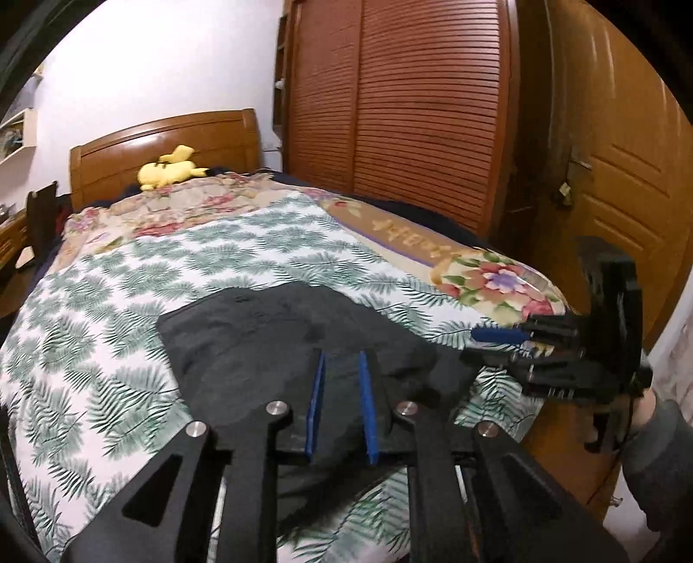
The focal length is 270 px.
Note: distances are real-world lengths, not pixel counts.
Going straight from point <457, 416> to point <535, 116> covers 101 cm.
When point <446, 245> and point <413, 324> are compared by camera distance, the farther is point <446, 245>.
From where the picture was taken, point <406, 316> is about 46 cm away.
